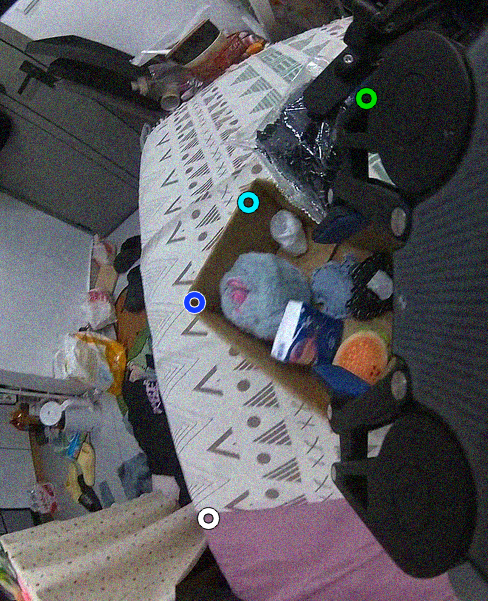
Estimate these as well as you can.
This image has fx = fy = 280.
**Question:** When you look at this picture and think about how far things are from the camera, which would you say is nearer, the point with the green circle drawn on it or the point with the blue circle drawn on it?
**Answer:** The point with the green circle drawn on it

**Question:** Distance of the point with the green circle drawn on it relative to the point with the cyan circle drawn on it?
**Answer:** Around 8.3 inches

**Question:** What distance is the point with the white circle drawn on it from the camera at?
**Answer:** Around 11.3 inches

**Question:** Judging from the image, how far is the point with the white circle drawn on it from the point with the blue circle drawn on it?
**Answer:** Around 11.3 inches

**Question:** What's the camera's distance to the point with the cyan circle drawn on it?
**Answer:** Around 10.6 inches

